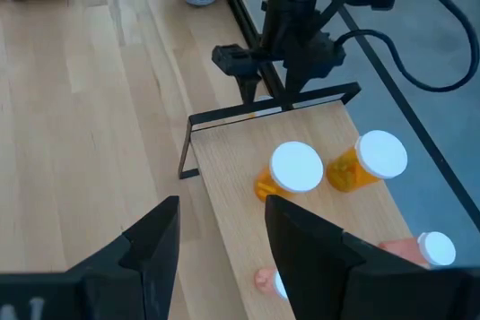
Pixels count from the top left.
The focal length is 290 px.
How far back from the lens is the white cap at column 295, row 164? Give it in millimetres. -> Depth: 246 millimetres.
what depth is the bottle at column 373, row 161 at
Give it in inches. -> 10 inches, roughly.
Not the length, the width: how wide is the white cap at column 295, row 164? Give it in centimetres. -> Approximately 4 centimetres.
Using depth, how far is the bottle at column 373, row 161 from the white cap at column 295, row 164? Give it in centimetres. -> 8 centimetres
